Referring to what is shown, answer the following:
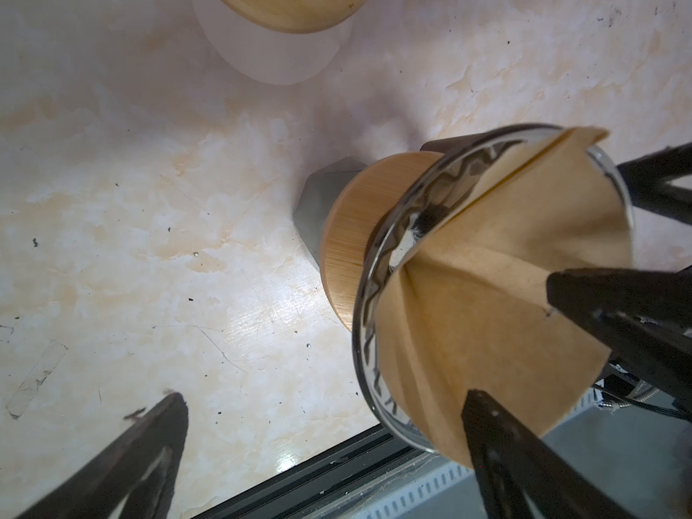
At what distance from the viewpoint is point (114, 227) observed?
19.6 centimetres

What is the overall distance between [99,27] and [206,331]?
0.687 ft

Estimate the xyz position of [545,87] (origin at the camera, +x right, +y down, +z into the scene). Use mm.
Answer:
(180, -148, 274)

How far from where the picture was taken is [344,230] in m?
0.139

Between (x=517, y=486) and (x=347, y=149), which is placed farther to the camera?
(x=347, y=149)

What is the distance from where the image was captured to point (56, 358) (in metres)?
0.207

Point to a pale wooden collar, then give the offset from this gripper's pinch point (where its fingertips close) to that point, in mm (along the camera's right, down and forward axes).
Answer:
[346,242], offset (8, -55, 45)

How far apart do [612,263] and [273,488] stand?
33.6cm

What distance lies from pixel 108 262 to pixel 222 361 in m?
0.116

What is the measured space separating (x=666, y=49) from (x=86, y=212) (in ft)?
1.766

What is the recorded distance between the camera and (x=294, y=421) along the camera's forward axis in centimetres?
29.0

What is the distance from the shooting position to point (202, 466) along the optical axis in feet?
0.892

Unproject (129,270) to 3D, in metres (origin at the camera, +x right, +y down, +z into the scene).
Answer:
(-0.164, 0.008, 0.207)

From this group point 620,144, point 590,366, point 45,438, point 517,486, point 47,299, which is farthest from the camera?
point 620,144

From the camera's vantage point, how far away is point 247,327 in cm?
24.8

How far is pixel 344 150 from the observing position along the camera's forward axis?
233 mm

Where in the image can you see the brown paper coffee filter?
[488,278]

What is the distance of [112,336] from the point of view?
0.709 feet
